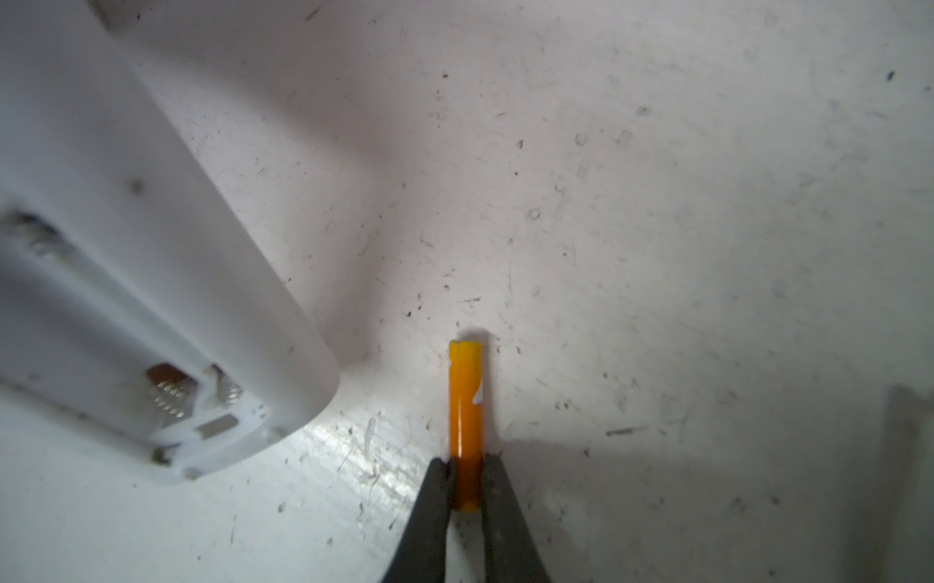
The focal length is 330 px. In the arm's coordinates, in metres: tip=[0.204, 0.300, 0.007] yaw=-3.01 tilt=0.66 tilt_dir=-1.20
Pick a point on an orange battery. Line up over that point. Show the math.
Orange battery: at (465, 351)
Spot straight below the gripper: (461, 473)
Error right in the picture ≈ 0.001 m
Error up in the picture ≈ 0.033 m
Picture right, in the arm's axes = (cos(yaw), sin(yaw)) = (cos(-3.01), sin(-3.01)) = (-0.991, -0.131)
Picture up, in the arm's axes = (-sin(yaw), cos(yaw)) = (0.131, -0.991)
Move = error right × picture right + error up × picture up = 0.001 × (-0.991, -0.131) + 0.033 × (0.131, -0.991) = (0.003, -0.033) m
Target = tip + move = (0.204, 0.300) + (0.003, -0.033) = (0.207, 0.267) m
Distance to move = √(0.003² + (-0.033)²) = 0.033 m
Lined up before the move (within 0.02 m)? 0.033 ≥ 0.02, so no
